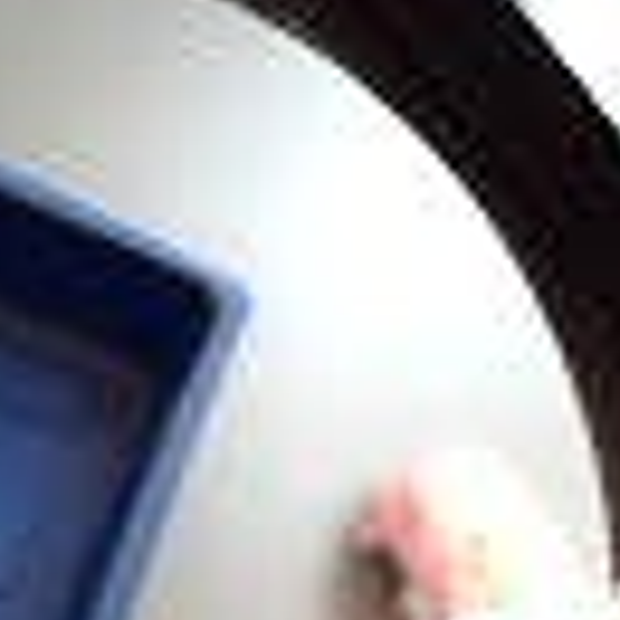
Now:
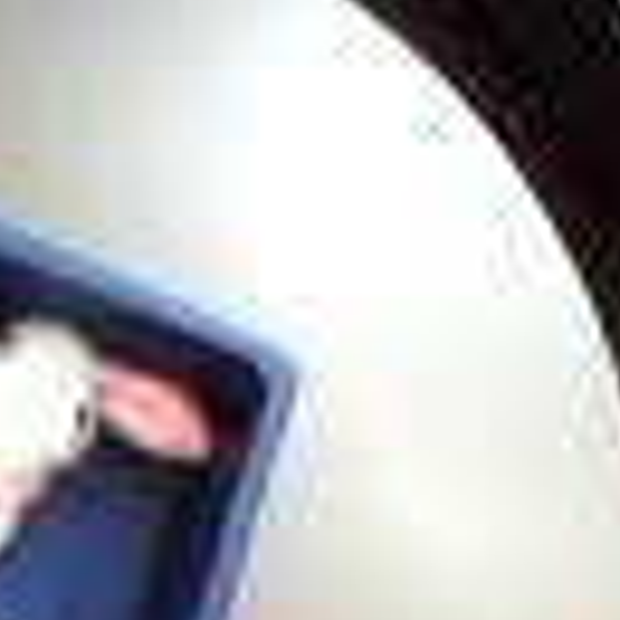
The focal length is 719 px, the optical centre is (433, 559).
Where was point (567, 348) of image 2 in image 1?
[516, 341]
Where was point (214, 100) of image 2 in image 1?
[191, 122]
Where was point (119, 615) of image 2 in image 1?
[78, 544]
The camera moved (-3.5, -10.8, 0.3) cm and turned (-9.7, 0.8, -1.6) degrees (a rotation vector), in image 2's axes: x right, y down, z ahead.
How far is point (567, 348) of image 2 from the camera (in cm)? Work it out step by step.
Same point in image 1: (516, 341)
Lens distortion: too large to triangulate
Estimated depth ≈ 52.7 cm
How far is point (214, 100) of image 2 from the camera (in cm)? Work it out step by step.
Same point in image 1: (191, 122)
Lens distortion: too large to triangulate
Estimated depth ≈ 39.2 cm
